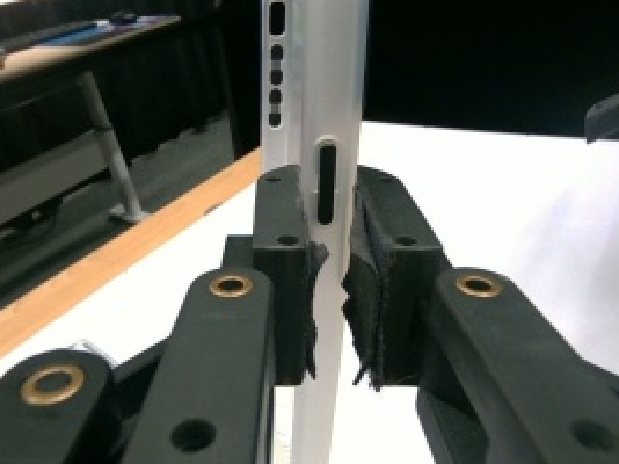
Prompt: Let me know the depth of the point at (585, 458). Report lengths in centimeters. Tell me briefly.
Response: 5 centimetres, roughly.

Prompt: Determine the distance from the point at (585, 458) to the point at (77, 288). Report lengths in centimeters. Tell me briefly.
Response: Straight line: 50 centimetres.

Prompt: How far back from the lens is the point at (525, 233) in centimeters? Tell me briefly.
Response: 44 centimetres, roughly.

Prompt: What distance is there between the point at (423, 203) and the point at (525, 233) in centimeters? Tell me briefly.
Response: About 10 centimetres, straight-line.

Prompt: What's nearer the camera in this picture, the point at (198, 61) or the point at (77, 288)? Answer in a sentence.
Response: That would be the point at (77, 288).

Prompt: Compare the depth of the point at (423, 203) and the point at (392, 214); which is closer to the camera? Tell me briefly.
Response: Closer: the point at (392, 214)

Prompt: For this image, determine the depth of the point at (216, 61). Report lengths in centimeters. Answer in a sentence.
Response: Its depth is about 257 centimetres.

